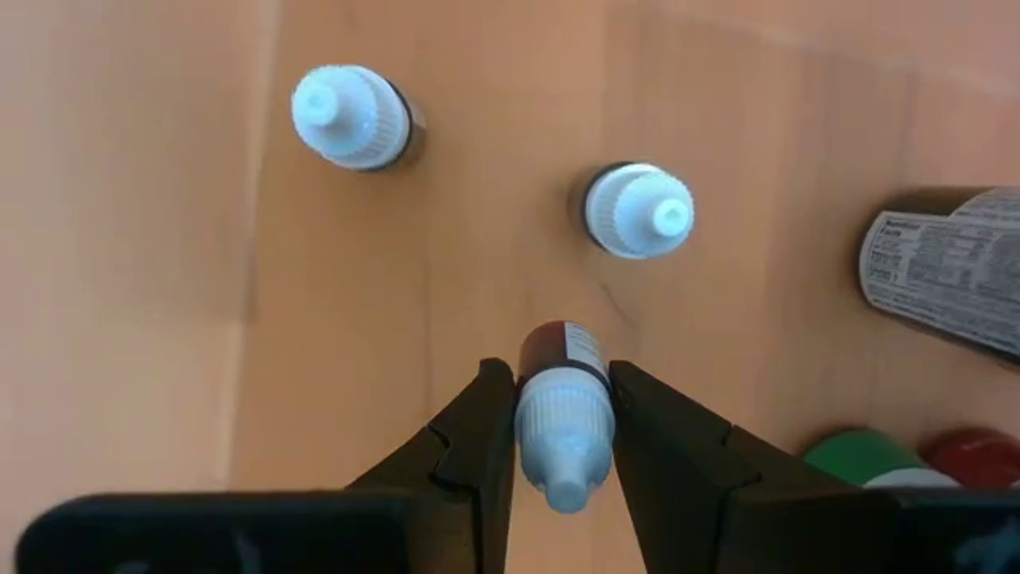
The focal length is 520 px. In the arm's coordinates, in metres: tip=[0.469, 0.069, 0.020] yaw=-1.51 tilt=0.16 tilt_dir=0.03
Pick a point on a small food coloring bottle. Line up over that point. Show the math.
Small food coloring bottle: at (561, 418)
Going straight down, the gripper lands at: (561, 377)
Gap right in the picture ≈ -0.002 m
Gap up in the picture ≈ 0.001 m
Picture right, in the arm's axes = (cos(yaw), sin(yaw)) = (cos(-1.51), sin(-1.51)) = (0.061, -0.998)
Picture up, in the arm's axes = (-sin(yaw), cos(yaw)) = (0.998, 0.061)
Move = gap right × picture right + gap up × picture up = -0.002 × (0.061, -0.998) + 0.001 × (0.998, 0.061) = (0.001, 0.002) m
New position = tip + move = (0.469, 0.069) + (0.001, 0.002) = (0.470, 0.071) m
Distance to move = √(0.001² + 0.002²) = 0.002 m
Lined up before moving (within 0.02 m)? 0.002 < 0.02, so yes
